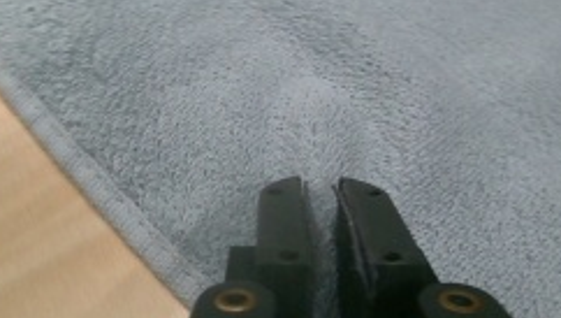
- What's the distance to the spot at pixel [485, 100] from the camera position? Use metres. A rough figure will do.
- 0.15 metres.
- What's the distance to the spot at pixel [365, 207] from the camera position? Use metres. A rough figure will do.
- 0.09 metres.
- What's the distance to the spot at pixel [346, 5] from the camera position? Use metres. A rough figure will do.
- 0.17 metres.
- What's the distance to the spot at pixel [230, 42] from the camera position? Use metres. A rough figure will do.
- 0.15 metres.
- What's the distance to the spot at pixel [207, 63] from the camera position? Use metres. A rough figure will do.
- 0.14 metres.
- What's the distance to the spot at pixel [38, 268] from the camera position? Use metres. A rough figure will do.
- 0.11 metres.
